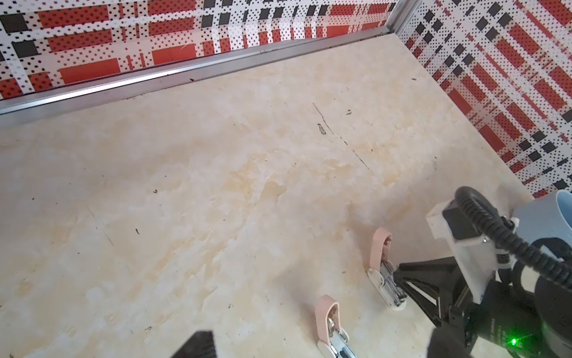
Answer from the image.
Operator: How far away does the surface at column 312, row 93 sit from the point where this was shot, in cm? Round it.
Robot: About 54cm
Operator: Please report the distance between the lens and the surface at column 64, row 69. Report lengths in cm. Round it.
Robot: About 43cm
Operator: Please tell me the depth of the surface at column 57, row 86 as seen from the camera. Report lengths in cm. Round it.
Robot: About 44cm
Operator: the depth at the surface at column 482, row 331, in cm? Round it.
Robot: About 28cm
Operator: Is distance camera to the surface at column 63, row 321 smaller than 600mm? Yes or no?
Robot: Yes
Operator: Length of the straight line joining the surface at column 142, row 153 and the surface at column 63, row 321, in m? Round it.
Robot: About 0.18m
